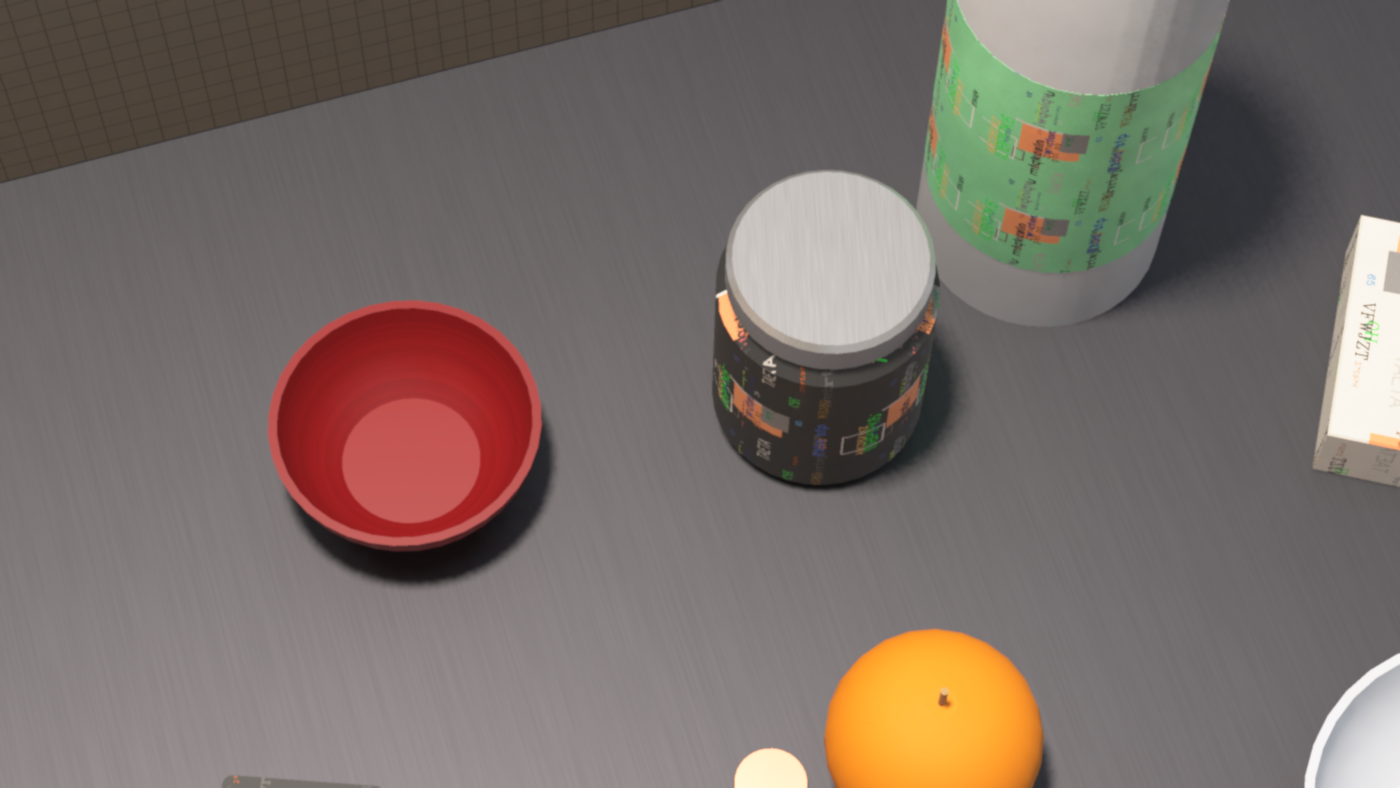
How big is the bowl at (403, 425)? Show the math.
Actual size ≈ 9.2 cm
Endpoints: (312, 517), (498, 331)
Apparent size = sqrt((498 - 312)^2 + (517 - 331)^2) = 263 px
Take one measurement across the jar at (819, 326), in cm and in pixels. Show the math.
Actual size ≈ 7.2 cm
Endpoints: (714, 323), (934, 331)
Apparent size = sqrt((934 - 714)^2 + (331 - 323)^2) = 220 px
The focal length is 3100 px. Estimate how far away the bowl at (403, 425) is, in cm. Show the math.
Depth = focal length * actual size / apparent size = 3100 * 9.2 / 263 = 108.4 cm
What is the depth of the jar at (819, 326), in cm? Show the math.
Depth = focal length * actual size / apparent size = 3100 * 7.2 / 220 = 101.5 cm
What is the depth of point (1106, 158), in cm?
100.3
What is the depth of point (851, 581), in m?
1.062
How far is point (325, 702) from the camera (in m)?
1.039
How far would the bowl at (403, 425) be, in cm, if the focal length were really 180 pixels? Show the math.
Depth = focal length * actual size / apparent size = 180 * 9.2 / 263 = 6.3 cm
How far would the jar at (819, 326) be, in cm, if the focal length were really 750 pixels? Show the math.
Depth = focal length * actual size / apparent size = 750 * 7.2 / 220 = 24.5 cm
